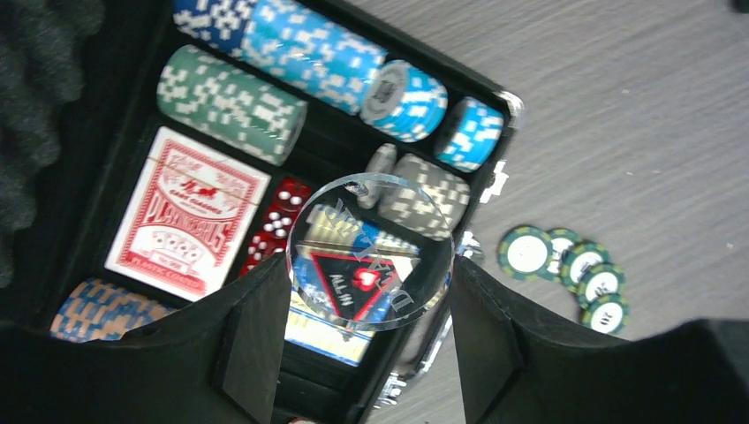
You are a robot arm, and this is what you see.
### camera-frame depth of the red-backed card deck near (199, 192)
The camera is 21.9 centimetres from the red-backed card deck near (199, 192).

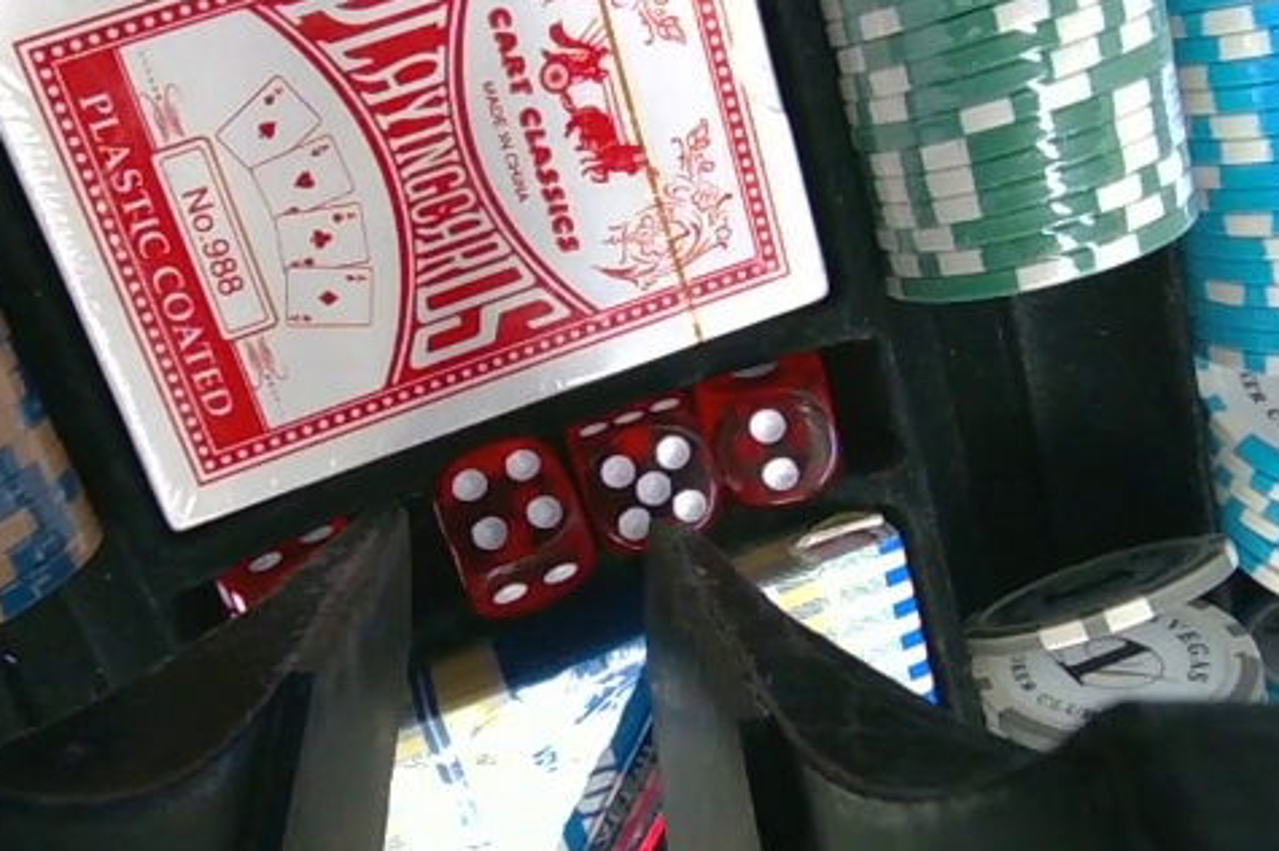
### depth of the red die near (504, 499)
The camera is 15.3 centimetres from the red die near (504, 499).

